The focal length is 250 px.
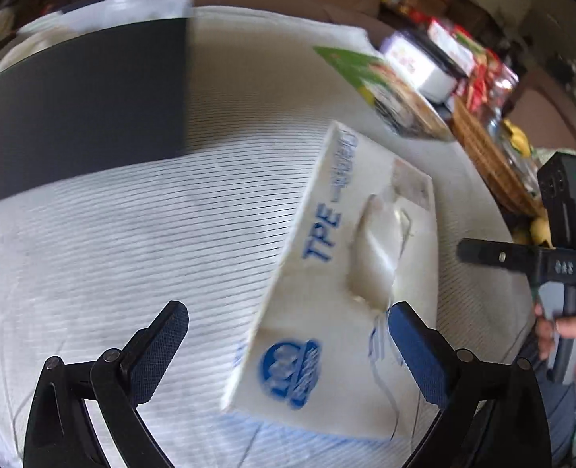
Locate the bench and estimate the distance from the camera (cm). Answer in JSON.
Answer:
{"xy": [123, 235], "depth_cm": 14.3}

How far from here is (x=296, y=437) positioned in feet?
0.385

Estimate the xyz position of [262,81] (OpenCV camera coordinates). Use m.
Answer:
(-0.033, -0.196, 0.270)

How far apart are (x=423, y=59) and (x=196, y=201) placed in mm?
564

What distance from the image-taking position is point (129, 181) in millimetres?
161

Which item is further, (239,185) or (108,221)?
(239,185)

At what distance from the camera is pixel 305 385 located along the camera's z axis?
0.388ft

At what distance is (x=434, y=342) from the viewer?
0.217ft

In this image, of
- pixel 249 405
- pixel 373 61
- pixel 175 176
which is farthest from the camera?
pixel 373 61

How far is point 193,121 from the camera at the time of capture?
207mm

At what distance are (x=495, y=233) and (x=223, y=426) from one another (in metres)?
0.433

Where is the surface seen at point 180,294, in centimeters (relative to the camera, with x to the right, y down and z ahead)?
(-6.8, 3.8, 14.0)

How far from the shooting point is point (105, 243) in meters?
0.136

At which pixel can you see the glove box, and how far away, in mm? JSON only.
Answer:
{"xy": [353, 294], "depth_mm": 156}

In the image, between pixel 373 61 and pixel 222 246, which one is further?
pixel 373 61

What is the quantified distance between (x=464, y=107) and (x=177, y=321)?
0.544m

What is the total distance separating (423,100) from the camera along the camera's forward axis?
0.406 metres

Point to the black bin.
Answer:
[79, 96]

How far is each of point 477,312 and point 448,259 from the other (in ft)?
0.251

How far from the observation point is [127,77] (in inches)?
3.92
